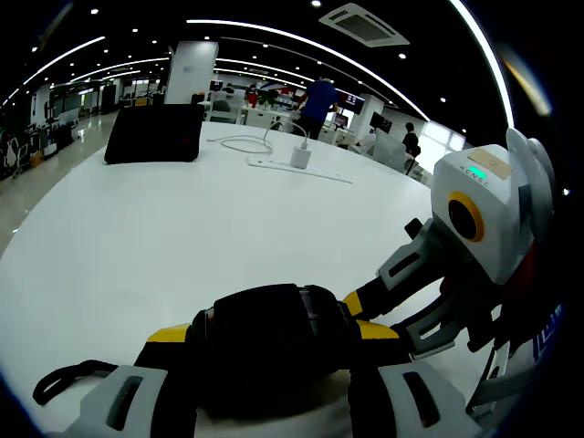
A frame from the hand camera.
Operator: I'd like the distance from the camera to the point at <135, 218>. Give it in cm. Roughly is fine. Leave out the unit.
Robot: 19
Operator: Between the point at <283, 136> and the point at <273, 281>, what's closest to the camera?
Robot: point at <273, 281>
Operator: distance from camera to the point at <335, 71>? Give it in cm. Roughly is fine. Leave out the unit.
Robot: 412
Operator: Camera-to-point at <224, 175> range? Give it in cm. Roughly is fine. Leave out the unit.
Robot: 34
Operator: Give me the range from the camera to the point at <280, 83>. Give it in cm. Roughly is fine. Leave out the unit.
Robot: 488
Operator: Can you estimate how far the point at <171, 236> is from the point at <280, 83>? Give it in cm. Roughly is fine. Leave out the unit.
Robot: 668
